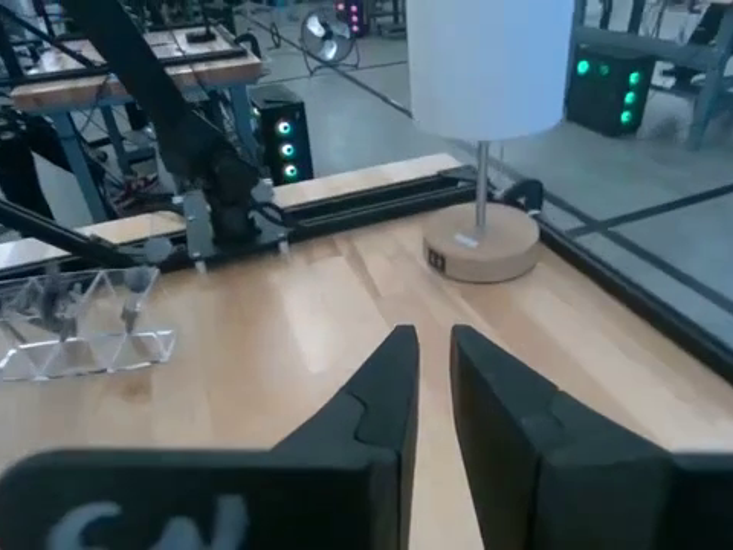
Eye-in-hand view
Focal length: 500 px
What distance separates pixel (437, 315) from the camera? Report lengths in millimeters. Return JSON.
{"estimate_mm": 527}
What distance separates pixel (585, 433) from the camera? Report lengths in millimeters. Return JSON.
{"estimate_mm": 62}
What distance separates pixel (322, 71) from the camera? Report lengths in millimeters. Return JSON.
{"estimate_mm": 4679}
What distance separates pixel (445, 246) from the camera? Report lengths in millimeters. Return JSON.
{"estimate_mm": 578}
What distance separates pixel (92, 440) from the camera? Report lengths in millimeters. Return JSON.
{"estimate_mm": 423}
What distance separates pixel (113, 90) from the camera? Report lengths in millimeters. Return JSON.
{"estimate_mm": 1529}
